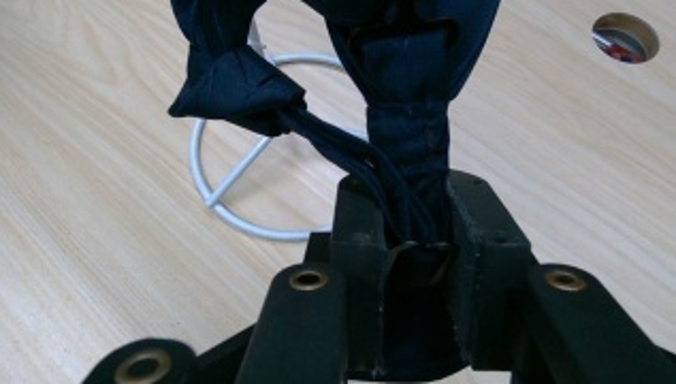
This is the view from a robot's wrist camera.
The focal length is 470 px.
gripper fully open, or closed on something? closed on dark fabric
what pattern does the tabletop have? light wood grain
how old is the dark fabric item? can't tell from a photo
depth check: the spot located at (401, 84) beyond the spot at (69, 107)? no
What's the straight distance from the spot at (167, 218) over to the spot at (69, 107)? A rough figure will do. 11 cm
